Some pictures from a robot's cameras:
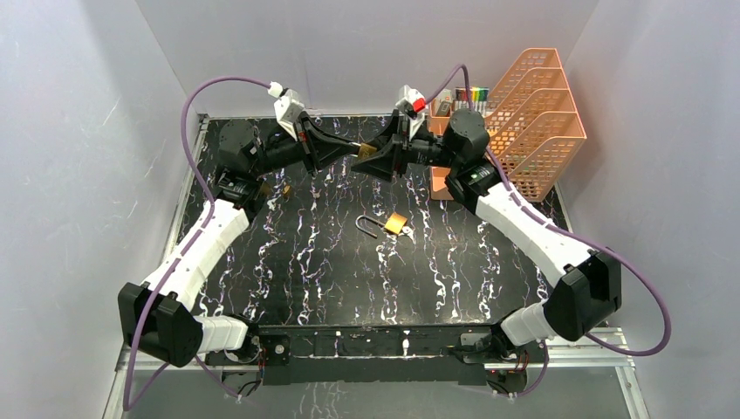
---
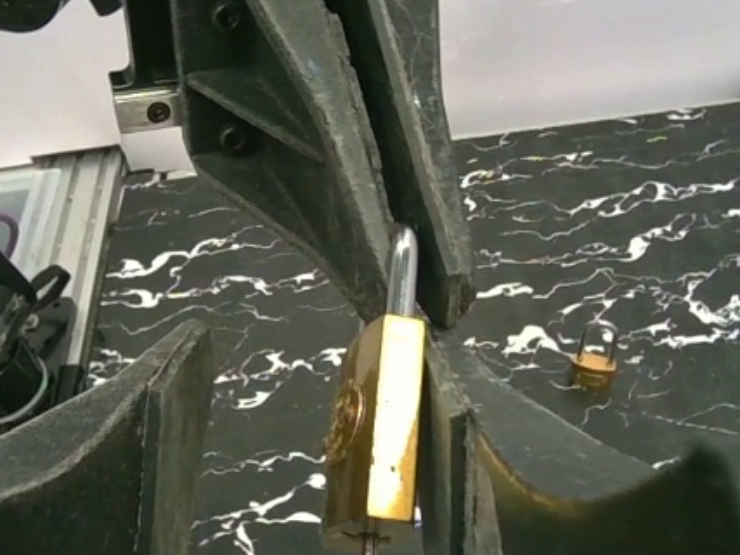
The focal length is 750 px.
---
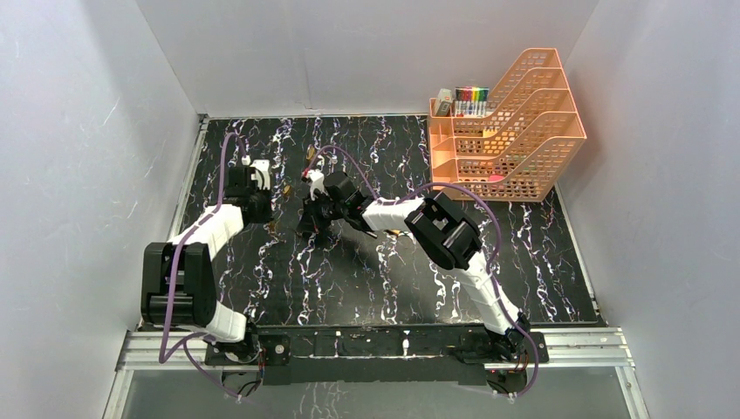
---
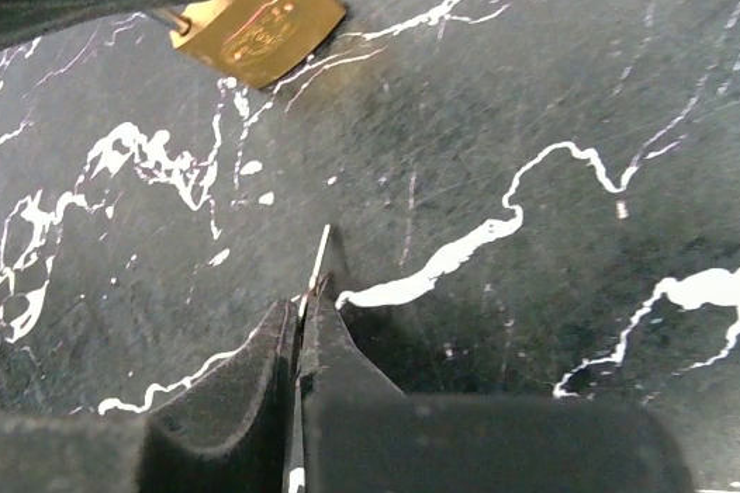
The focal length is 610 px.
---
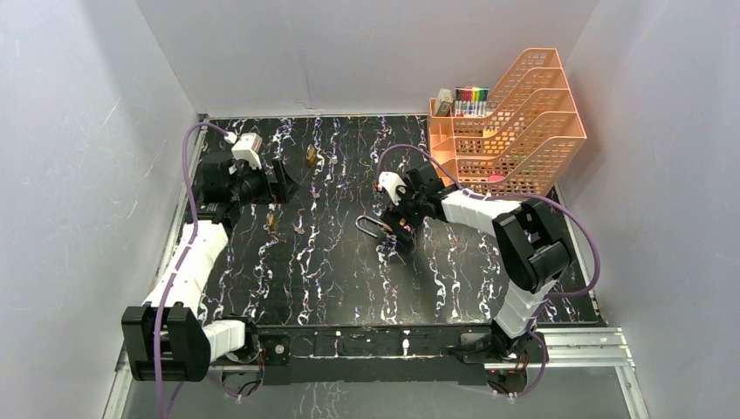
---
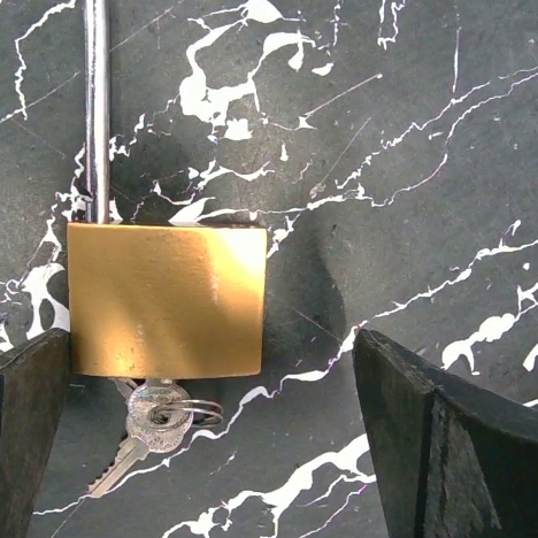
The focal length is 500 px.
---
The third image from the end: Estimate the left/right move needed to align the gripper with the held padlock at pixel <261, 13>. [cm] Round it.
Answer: 1cm left.
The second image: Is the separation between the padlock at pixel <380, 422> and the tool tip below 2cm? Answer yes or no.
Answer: No.
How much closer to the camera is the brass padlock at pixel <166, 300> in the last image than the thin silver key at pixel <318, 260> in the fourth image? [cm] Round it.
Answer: 2cm.
